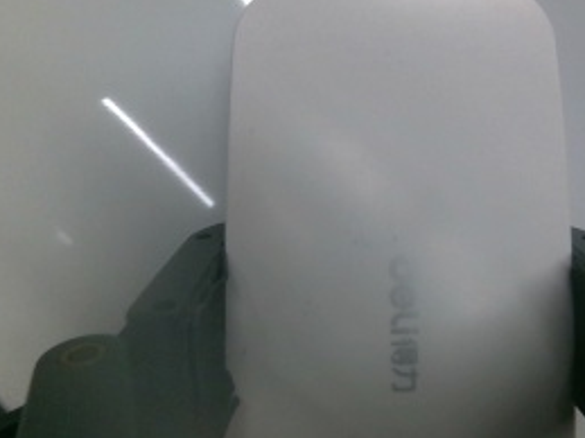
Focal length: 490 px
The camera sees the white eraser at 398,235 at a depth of 82 millimetres.
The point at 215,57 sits 119 millimetres from the camera.
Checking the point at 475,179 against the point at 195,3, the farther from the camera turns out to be the point at 195,3.
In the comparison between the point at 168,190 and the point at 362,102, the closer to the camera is the point at 362,102.
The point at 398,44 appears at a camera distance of 87 millimetres.
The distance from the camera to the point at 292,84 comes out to 87 millimetres.
